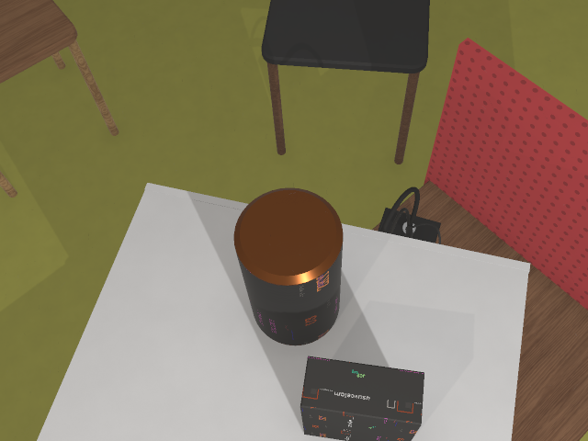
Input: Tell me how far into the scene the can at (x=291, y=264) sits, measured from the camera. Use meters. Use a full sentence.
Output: From the viewpoint of this photo, the can at (x=291, y=264) is 0.377 metres away.
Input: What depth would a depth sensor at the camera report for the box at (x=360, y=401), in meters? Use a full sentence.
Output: The camera sees the box at (x=360, y=401) at a depth of 0.373 metres.
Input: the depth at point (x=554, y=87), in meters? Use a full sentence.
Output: The camera sees point (x=554, y=87) at a depth of 2.195 metres.
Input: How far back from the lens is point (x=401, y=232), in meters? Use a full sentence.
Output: The depth of point (x=401, y=232) is 1.082 metres.
